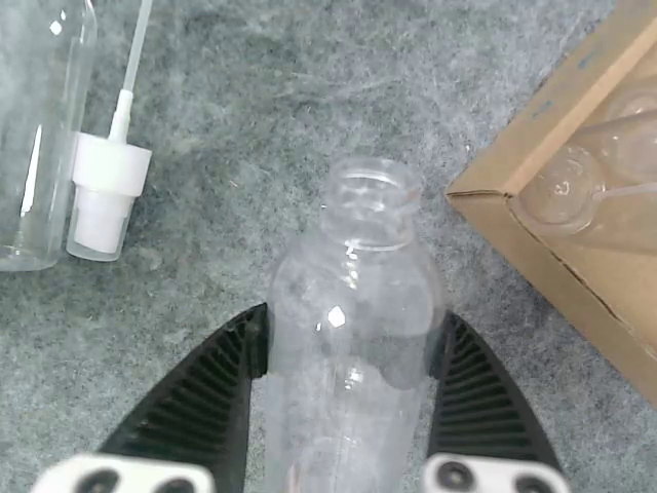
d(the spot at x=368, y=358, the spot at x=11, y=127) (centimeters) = 14.6
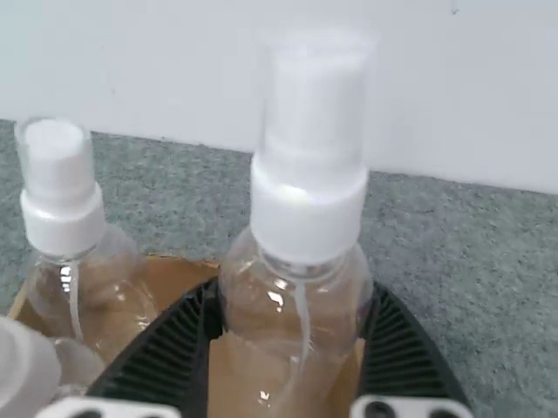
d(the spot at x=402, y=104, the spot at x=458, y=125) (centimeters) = 4.4
